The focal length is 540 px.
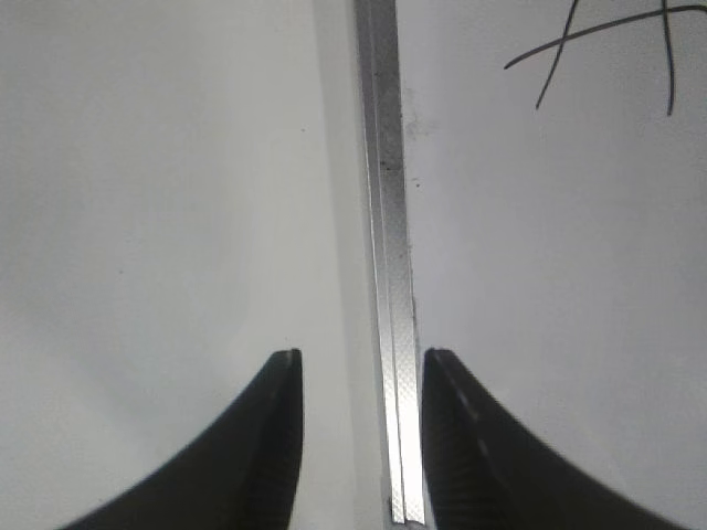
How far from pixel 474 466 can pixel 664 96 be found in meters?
0.268

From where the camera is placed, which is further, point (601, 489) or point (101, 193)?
point (101, 193)

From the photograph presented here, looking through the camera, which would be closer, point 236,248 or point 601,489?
point 601,489

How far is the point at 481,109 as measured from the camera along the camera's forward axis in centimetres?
27.8

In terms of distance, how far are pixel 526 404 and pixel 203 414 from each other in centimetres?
18.5

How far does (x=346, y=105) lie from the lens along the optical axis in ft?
0.910

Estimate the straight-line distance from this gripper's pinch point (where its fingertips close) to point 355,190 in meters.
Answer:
0.180

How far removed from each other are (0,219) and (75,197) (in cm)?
4.1

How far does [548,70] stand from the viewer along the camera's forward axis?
0.901 feet

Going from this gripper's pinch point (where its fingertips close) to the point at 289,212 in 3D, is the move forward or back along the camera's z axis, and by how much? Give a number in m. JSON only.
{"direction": "forward", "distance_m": 0.169}

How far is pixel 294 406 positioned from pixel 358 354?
0.209 metres

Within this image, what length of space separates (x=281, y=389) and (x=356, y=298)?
0.671 ft

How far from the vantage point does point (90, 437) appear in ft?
1.027

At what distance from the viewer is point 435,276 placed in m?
0.297

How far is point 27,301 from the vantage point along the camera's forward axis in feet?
0.969

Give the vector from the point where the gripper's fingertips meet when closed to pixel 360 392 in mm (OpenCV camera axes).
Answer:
(1, 48, 192)

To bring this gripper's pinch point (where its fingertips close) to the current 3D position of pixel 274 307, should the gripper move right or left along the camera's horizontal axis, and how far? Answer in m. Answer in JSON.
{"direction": "left", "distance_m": 0.046}

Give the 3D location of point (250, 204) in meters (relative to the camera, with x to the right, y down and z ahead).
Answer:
(-0.055, -0.022, 0.288)

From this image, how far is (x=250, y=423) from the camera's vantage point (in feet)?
0.281

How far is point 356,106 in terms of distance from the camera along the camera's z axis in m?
0.277

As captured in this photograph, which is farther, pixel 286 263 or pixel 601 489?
pixel 286 263

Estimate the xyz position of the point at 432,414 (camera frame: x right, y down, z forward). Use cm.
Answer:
(1.5, 3.3, 10.7)

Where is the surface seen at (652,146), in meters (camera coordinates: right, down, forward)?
(0.155, -0.052, 0.284)

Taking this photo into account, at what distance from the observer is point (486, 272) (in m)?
0.297

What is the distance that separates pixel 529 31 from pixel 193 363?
249mm
